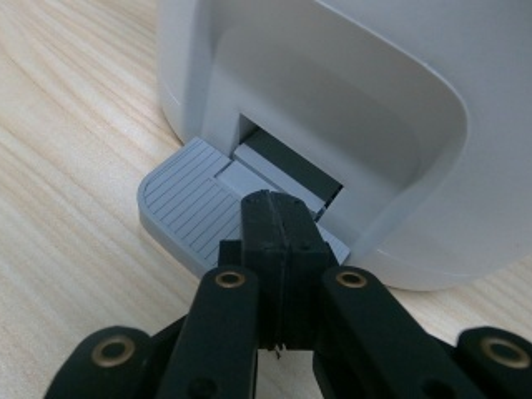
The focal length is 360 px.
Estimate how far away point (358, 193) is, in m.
0.10
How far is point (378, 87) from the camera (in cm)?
7.7
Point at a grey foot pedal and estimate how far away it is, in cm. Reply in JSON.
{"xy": [192, 192], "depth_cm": 12.0}
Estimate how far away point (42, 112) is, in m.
0.14
